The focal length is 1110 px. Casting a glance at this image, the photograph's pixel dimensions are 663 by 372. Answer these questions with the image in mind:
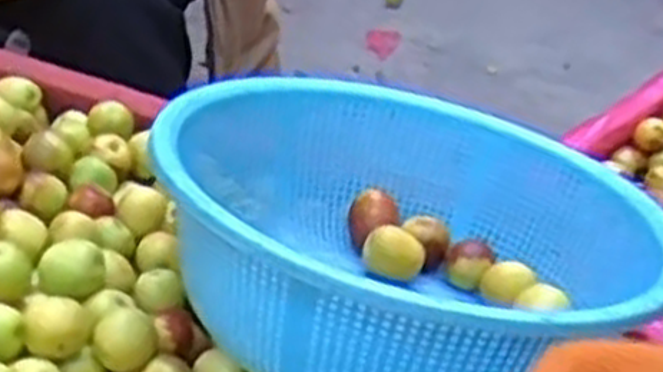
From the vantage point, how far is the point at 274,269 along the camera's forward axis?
0.458 meters

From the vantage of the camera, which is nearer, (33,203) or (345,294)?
(345,294)

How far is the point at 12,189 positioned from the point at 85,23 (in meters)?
0.328

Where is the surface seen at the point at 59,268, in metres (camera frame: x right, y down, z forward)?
(-0.141, 0.043, 0.568)

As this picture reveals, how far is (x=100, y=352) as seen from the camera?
54.3 centimetres

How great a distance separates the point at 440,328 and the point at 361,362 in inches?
1.85

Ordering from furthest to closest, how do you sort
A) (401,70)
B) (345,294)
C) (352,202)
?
(401,70) > (352,202) > (345,294)

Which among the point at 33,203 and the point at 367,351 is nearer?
the point at 367,351

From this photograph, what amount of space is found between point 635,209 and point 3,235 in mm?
347

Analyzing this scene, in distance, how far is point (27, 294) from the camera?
0.566 metres

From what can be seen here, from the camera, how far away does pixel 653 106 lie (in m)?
0.989

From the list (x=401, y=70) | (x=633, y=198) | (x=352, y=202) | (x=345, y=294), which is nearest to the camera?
(x=345, y=294)

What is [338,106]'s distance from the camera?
676mm

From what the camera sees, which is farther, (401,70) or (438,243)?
(401,70)

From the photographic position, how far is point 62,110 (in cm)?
78.7

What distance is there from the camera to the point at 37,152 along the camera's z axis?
0.653m

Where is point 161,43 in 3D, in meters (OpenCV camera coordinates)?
(-0.141, -0.118, 0.912)

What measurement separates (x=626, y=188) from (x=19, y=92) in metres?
0.396

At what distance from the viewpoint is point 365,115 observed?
26.80 inches

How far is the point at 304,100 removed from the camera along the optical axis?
667 millimetres

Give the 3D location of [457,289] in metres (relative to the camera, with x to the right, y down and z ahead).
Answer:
(0.074, 0.061, 0.659)

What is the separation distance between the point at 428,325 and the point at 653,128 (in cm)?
60.5
